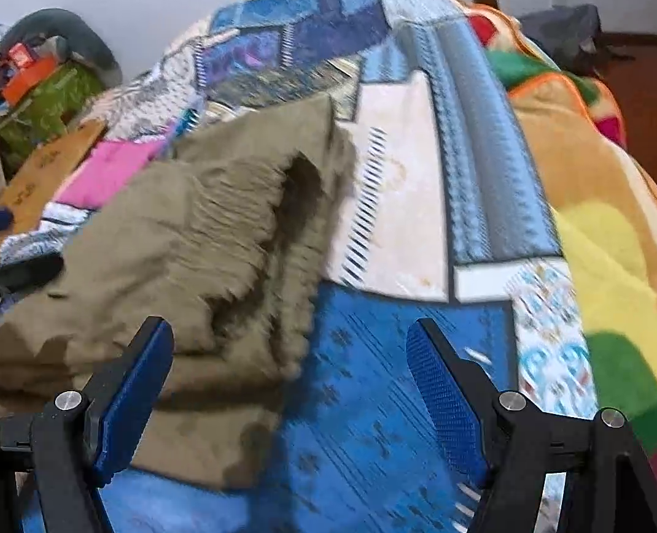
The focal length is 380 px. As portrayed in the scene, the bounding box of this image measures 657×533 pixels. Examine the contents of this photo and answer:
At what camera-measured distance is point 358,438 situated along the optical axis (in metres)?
0.17

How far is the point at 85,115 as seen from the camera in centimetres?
95.2

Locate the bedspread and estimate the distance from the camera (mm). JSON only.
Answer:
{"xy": [392, 375], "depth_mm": 199}

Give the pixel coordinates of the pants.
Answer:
(201, 265)

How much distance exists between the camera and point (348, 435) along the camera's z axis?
0.17 m

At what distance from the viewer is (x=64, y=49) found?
3.880 ft

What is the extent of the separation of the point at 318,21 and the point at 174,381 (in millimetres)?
689

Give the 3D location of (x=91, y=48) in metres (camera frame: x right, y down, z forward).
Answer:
(-1.063, -0.980, 1.268)

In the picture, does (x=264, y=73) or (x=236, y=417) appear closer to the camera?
(x=236, y=417)

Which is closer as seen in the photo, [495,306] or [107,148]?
[495,306]

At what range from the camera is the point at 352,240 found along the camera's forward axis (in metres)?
0.28

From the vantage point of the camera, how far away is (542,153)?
0.958 ft

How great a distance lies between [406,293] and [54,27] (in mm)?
1832

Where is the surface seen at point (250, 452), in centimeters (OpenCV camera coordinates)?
(-3.2, 8.3, 15.2)

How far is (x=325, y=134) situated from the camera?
309 mm

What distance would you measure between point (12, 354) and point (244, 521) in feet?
0.49

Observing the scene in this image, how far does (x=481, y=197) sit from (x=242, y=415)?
0.776 feet

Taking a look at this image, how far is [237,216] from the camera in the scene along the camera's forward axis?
0.715ft

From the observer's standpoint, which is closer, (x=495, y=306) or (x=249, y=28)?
(x=495, y=306)
